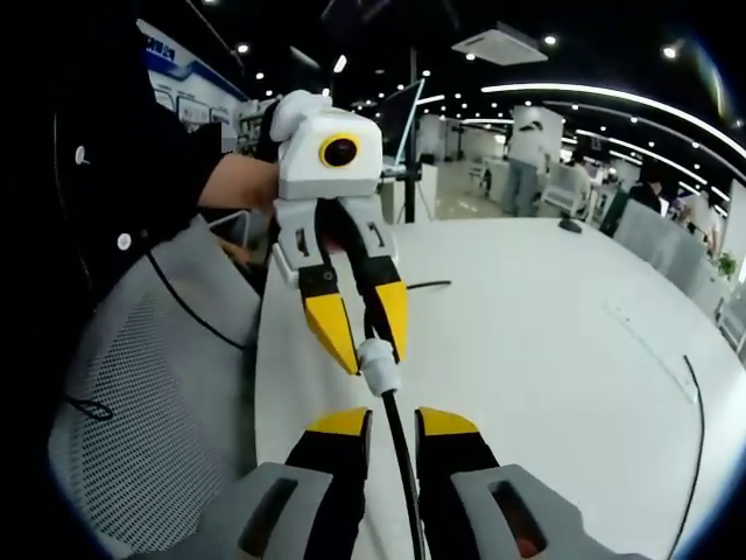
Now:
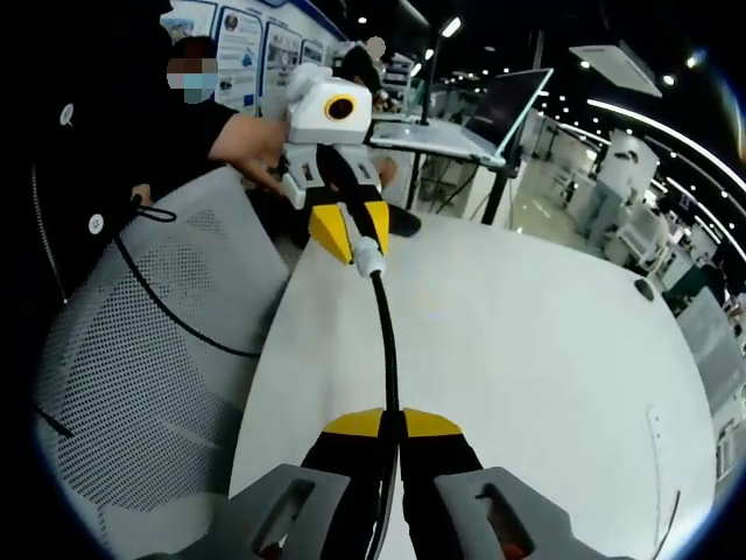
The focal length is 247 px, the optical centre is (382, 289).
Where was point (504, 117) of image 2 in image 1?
[397, 132]
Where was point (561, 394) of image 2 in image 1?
[507, 310]
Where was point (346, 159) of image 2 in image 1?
moved
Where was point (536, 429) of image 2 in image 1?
[495, 336]
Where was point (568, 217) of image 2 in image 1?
[492, 203]
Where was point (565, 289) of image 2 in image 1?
[487, 245]
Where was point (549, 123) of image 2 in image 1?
[452, 123]
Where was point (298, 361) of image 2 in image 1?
[287, 344]
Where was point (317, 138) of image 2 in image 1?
moved
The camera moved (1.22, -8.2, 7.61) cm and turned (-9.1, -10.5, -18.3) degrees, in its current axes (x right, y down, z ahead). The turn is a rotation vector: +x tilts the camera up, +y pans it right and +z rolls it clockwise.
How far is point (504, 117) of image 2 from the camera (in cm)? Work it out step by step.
In image 1: (397, 132)
Lens distortion: too large to triangulate
Depth by eye ≈ 37.1 cm
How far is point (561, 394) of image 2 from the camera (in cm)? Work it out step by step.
In image 1: (507, 310)
Lens distortion: too large to triangulate
Depth by eye ≈ 22.4 cm
